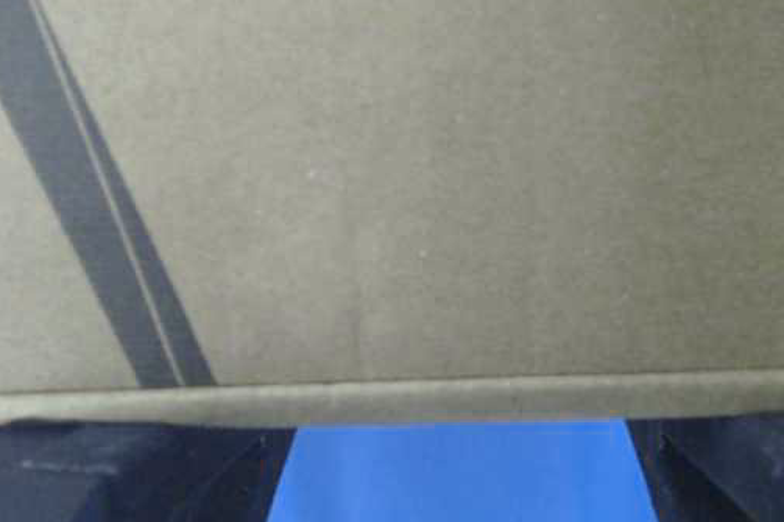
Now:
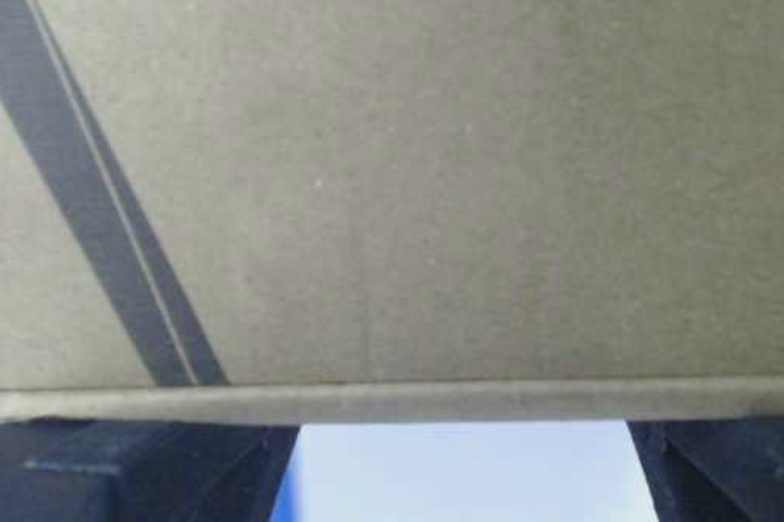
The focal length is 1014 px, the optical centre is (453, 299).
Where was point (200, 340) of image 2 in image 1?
moved
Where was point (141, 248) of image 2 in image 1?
moved
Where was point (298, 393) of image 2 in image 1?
moved
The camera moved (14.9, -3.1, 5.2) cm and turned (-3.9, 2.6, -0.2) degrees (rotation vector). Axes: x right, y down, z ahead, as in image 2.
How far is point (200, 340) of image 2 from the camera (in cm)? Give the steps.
Match in image 1: it moved, so can't triangulate
Depth ≈ 10.2 cm
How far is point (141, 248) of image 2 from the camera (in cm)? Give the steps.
Match in image 1: it moved, so can't triangulate
Depth ≈ 9.8 cm
